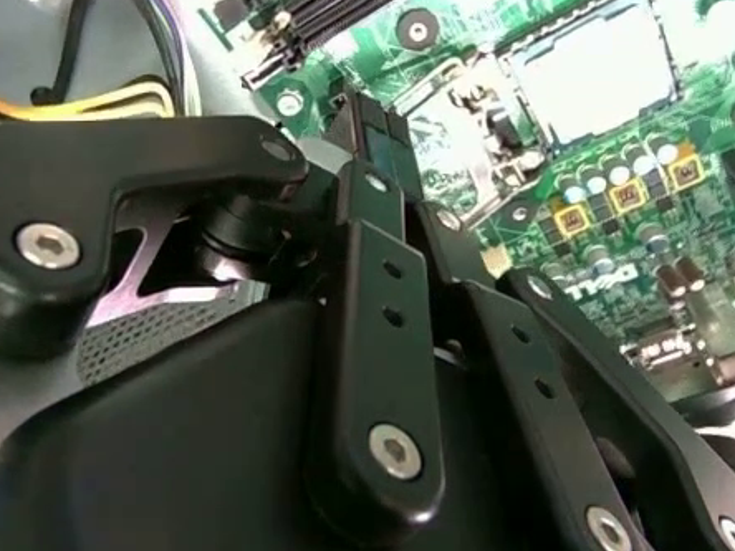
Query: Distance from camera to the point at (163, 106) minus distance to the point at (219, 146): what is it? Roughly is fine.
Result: around 65 mm
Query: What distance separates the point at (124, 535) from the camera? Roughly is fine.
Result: around 55 mm
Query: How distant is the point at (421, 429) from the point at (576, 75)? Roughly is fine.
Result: around 148 mm
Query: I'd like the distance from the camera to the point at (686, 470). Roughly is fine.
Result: around 103 mm
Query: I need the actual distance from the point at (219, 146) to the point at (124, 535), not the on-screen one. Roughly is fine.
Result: around 70 mm
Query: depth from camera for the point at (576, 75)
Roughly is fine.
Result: around 191 mm
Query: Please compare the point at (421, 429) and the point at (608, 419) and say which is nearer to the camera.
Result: the point at (421, 429)
